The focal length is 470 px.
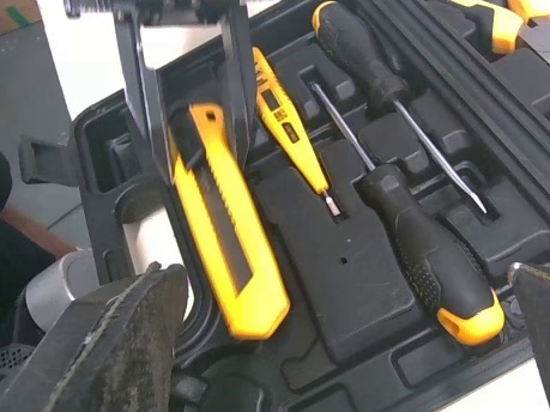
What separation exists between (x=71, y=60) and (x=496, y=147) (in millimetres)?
315

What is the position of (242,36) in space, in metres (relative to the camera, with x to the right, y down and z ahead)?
(-0.015, -0.080, 0.230)

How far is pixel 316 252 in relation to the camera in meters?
0.201

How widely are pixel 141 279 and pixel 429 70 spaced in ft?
0.614

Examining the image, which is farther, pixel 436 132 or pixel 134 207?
pixel 134 207

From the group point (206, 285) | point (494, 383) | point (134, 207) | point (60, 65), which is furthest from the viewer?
point (60, 65)

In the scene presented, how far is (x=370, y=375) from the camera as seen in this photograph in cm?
17.5

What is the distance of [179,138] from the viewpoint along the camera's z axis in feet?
0.831

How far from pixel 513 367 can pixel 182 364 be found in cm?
12.8

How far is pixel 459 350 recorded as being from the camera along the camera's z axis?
17.3cm

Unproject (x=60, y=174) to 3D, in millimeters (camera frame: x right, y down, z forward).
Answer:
(-113, -16, 260)

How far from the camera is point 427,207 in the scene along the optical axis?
0.667 ft

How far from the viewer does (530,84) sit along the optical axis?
0.204 m

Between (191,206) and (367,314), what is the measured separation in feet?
0.312

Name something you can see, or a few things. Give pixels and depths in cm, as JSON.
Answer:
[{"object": "yellow tester pen", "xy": [282, 113], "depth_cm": 24.7}]

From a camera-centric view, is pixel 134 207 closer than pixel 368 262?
No

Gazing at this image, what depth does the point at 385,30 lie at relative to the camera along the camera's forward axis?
24.7 centimetres

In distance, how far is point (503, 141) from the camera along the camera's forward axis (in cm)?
19.0
